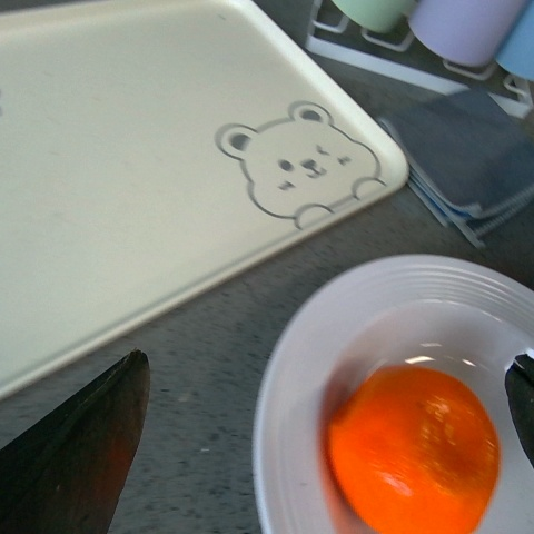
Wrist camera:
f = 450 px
Tell me how much farther the gripper must advance to line up with the cup rack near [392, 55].
385 millimetres.
distance from camera to the orange?
174 millimetres.
Need to align with the cup rack: what's my horizontal and vertical correction?
93 millimetres to the right and 40 millimetres up.
Report the horizontal and vertical correction that brings the gripper in line with the orange.
42 millimetres to the right and 74 millimetres down.
